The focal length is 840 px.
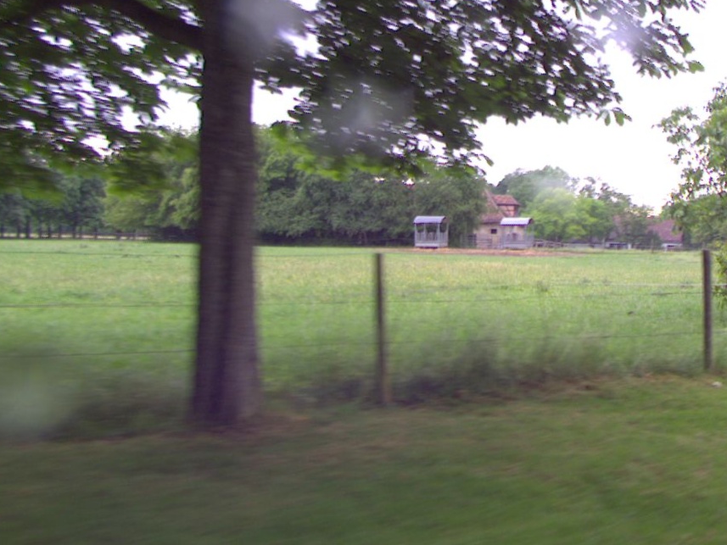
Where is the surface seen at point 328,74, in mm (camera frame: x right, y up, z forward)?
(-333, 1953, 8692)

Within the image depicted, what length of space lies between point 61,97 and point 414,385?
4.66 m

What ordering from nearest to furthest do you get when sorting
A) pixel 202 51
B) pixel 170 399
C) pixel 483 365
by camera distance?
pixel 202 51
pixel 170 399
pixel 483 365

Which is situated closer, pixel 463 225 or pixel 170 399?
pixel 170 399

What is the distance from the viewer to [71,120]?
32.0 ft

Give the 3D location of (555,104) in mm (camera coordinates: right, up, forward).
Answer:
(2173, 1822, 9294)

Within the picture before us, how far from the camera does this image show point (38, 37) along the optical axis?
8829mm

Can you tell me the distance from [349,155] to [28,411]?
162 inches

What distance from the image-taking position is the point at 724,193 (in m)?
14.2

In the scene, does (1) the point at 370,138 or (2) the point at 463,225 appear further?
(2) the point at 463,225

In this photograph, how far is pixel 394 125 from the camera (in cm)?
897

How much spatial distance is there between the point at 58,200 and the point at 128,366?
2366 millimetres

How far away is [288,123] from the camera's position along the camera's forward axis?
9496mm

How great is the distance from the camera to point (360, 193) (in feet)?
257

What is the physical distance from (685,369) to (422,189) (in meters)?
69.3

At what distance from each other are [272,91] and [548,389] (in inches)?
186

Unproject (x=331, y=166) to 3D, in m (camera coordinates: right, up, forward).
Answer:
(-0.36, 1.24, 10.32)

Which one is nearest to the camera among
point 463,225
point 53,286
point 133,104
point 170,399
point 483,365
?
point 170,399

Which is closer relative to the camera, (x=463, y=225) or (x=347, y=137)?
(x=347, y=137)

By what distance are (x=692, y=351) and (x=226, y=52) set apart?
557 centimetres

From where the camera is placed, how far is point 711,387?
7677 millimetres

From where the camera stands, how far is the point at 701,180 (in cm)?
1483

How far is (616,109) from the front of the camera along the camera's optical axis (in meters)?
9.44
